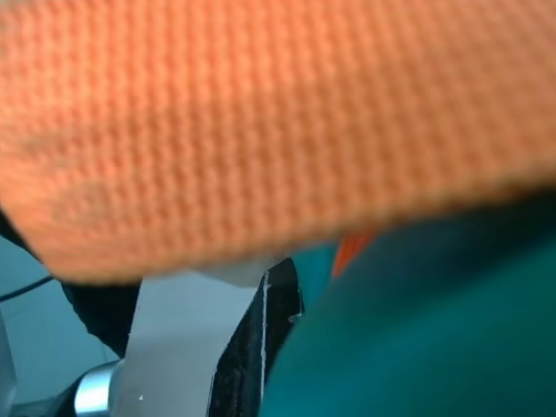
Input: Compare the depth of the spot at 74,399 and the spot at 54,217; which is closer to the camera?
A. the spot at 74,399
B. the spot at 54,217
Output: B
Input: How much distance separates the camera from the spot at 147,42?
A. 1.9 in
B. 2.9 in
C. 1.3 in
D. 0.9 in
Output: A
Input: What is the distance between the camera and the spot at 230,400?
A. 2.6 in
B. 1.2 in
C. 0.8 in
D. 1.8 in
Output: A
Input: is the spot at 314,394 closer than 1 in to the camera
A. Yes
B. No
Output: B
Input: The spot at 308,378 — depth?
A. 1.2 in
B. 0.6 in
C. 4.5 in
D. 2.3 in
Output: D
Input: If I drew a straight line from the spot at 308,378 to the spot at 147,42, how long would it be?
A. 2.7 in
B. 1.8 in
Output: B
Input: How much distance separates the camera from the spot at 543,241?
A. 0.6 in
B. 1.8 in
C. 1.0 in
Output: B
